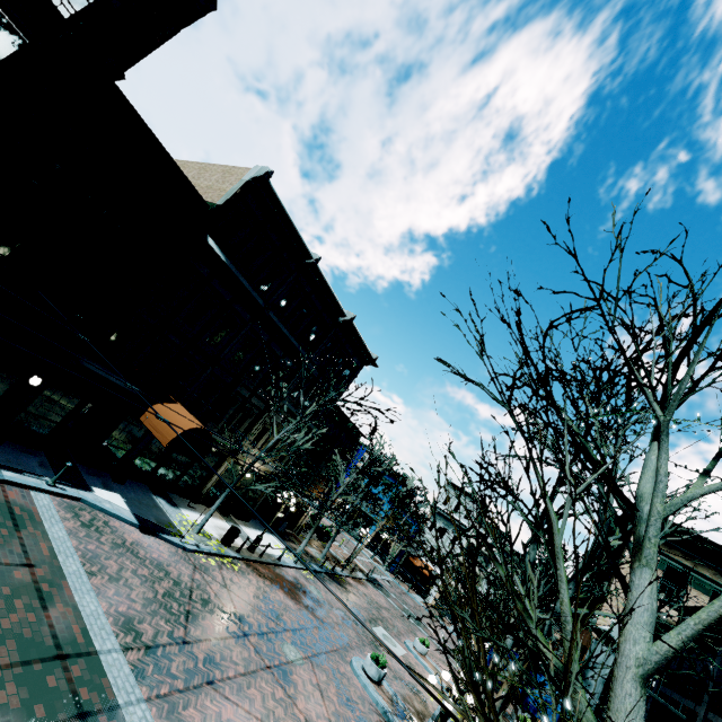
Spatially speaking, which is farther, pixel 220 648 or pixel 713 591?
pixel 713 591

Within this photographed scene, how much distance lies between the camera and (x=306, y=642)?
14719 mm

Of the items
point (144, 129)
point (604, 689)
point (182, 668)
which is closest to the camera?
point (182, 668)

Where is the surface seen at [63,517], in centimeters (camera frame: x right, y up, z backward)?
(-936, -492, -1137)

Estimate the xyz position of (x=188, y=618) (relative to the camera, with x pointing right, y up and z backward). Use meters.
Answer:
(-5.26, -7.88, -11.04)

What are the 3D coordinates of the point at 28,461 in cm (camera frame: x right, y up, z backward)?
(-1154, -351, -1254)

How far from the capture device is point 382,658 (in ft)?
52.1

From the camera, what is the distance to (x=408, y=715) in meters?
14.7

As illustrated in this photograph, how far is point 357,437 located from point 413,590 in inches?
1063

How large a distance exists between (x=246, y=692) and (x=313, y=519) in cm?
2390

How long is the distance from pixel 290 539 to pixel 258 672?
55.0ft

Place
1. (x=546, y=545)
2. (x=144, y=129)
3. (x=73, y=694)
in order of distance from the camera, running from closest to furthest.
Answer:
1. (x=546, y=545)
2. (x=73, y=694)
3. (x=144, y=129)

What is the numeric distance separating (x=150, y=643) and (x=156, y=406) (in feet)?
27.2

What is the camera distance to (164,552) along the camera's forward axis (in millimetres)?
13547

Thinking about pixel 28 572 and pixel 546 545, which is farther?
pixel 28 572

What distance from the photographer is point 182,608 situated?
11.3m

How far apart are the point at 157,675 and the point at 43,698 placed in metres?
2.63

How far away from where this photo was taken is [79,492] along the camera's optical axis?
1299 centimetres

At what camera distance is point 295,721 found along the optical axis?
399 inches

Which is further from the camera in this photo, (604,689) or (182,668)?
(604,689)

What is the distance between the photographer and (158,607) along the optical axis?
1056cm

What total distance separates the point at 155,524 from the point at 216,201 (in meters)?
13.9

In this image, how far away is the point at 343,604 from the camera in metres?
3.60
